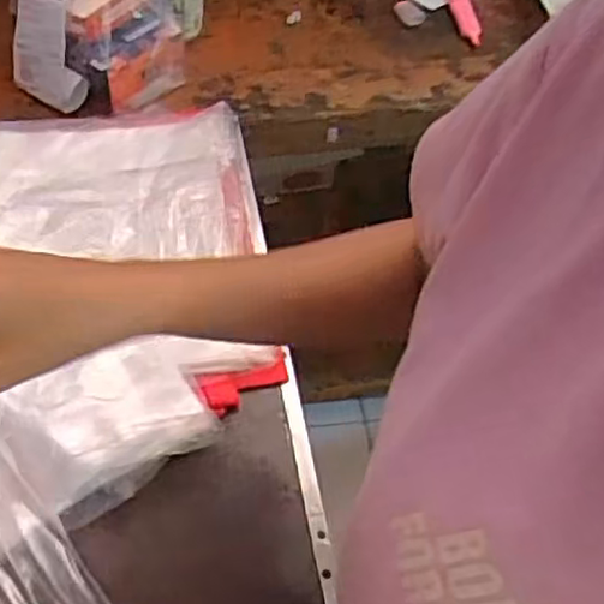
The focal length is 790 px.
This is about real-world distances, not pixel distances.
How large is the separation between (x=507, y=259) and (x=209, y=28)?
765mm

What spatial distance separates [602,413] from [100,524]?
44.3 cm

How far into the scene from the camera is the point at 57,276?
33.5 cm

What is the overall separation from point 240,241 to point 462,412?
47.8cm

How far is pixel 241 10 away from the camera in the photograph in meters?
0.990

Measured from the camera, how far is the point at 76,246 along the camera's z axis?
72.9cm

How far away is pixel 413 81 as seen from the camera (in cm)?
94.3

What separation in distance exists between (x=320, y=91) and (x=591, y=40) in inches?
26.69

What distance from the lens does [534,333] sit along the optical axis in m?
0.270

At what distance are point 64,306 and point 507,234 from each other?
0.574 ft

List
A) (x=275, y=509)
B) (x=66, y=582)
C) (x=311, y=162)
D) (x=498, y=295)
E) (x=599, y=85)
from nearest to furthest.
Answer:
(x=599, y=85) → (x=498, y=295) → (x=66, y=582) → (x=275, y=509) → (x=311, y=162)

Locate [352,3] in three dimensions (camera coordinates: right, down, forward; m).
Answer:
(0.060, -0.382, 1.026)

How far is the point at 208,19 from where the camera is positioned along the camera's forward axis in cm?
96.5

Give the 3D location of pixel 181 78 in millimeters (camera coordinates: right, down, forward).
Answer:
(-139, -257, 897)

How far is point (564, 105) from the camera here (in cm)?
27.1

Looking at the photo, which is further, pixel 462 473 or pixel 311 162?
pixel 311 162

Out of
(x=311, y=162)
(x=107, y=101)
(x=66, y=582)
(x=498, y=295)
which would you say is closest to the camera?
(x=498, y=295)

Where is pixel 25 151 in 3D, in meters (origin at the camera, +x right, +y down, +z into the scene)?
(-0.285, -0.155, 0.783)

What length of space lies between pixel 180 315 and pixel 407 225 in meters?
0.162

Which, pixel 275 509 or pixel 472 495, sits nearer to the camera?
pixel 472 495

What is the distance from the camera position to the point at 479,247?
30.4 cm

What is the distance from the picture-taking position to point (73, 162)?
79.4 centimetres

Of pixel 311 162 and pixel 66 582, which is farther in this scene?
pixel 311 162
